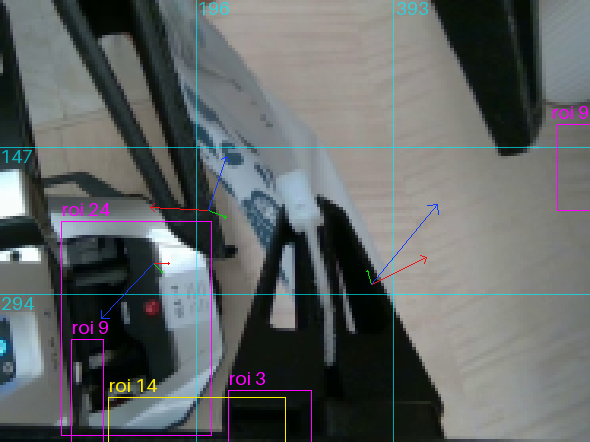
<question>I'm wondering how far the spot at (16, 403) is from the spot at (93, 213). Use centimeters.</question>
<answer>54.9 centimeters</answer>
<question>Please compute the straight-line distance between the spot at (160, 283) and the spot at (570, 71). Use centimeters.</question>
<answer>71.9 centimeters</answer>
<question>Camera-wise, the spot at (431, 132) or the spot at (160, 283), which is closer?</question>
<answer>The spot at (431, 132)</answer>
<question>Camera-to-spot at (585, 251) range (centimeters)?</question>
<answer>31.8 centimeters</answer>
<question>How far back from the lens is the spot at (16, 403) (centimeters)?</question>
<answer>30.6 centimeters</answer>
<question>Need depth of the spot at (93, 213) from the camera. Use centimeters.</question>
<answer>79.4 centimeters</answer>
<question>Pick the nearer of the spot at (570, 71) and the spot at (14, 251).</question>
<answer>The spot at (570, 71)</answer>
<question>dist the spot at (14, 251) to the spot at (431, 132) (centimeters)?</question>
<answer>43.6 centimeters</answer>
